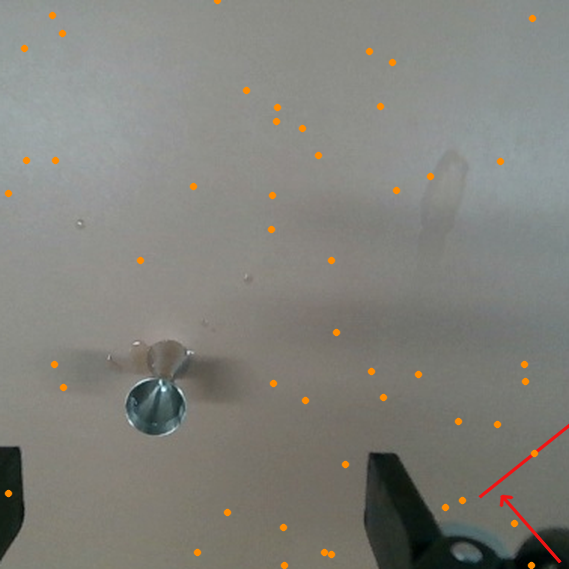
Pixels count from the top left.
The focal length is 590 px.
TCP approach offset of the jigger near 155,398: 29.6 cm
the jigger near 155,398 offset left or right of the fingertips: left: 5.0 cm
